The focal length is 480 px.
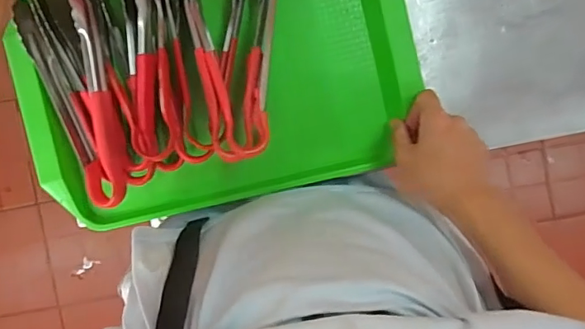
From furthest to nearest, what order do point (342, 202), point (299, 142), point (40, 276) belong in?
point (40, 276) > point (299, 142) > point (342, 202)

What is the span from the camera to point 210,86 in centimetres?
45.9

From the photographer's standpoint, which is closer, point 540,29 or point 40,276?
point 540,29

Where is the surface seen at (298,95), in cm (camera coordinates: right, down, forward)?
(0.4, -7.9, 54.2)

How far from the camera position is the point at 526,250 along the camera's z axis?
16.32 inches

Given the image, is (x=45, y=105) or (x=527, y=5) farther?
(x=527, y=5)

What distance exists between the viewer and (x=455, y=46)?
1.880 feet

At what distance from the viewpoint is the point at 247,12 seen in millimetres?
516

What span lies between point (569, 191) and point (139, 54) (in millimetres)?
1319

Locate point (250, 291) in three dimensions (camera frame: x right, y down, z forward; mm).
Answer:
(-33, 92, 365)

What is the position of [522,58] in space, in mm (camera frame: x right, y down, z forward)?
(260, -124, 590)

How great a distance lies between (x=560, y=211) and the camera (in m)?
1.450

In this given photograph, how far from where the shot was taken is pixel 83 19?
0.435 metres

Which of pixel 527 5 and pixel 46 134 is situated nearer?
pixel 46 134

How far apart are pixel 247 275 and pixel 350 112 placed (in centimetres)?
24.3

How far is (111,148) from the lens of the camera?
1.493 ft

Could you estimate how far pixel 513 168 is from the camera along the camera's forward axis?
1391 millimetres

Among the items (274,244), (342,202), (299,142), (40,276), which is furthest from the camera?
(40,276)

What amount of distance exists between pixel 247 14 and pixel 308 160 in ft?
0.578

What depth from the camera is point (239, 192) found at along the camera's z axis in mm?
551

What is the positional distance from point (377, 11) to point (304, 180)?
0.651 ft

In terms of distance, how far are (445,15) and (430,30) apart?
2.4 centimetres

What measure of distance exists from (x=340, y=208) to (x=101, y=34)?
0.954 feet
